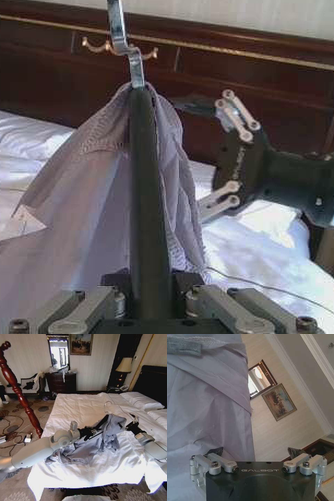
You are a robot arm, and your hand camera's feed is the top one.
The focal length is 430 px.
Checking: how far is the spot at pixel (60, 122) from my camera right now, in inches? The spot at pixel (60, 122) sits about 77.7 inches away.
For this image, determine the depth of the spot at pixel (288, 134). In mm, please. Close to 1665 millimeters.
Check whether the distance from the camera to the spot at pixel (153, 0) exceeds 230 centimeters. nope
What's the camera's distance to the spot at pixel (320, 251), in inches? About 66.8 inches from the camera.
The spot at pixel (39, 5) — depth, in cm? Estimated at 189.1 centimeters.
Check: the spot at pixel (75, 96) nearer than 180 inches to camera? yep
